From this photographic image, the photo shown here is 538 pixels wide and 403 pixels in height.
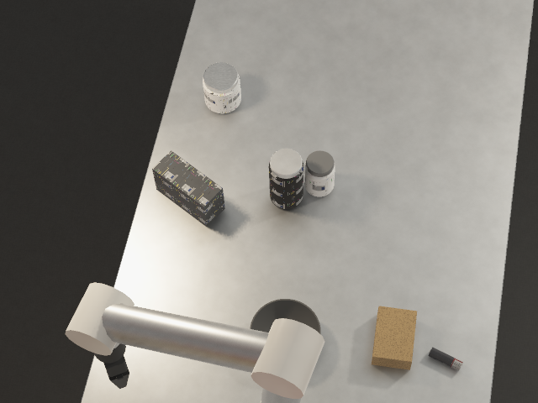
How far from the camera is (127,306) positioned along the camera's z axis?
198.5cm

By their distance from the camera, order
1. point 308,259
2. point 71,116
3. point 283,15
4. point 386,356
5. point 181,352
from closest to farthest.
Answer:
1. point 181,352
2. point 386,356
3. point 308,259
4. point 283,15
5. point 71,116

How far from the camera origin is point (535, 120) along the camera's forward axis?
3786mm

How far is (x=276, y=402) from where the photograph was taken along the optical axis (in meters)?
1.933

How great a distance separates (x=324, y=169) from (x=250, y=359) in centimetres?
76.7

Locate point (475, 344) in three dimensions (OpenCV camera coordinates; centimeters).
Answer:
(43.4, 30.2, 241.5)

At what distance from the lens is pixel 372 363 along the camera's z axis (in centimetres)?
238.9

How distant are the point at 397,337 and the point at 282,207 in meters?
0.406

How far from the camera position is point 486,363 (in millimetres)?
2395

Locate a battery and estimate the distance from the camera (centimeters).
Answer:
(445, 358), 238.0 centimeters

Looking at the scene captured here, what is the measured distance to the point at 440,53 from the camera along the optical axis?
277.9 cm

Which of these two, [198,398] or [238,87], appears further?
[238,87]

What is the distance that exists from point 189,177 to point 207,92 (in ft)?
0.791

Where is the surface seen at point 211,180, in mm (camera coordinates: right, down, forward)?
(-126, -47, 2513)

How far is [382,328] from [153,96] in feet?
5.630

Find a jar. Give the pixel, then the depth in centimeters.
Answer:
(319, 174), 250.5 centimeters

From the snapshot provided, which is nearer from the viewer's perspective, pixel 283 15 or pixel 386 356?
pixel 386 356

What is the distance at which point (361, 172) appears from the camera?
2623 mm

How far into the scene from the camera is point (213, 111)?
8.869ft
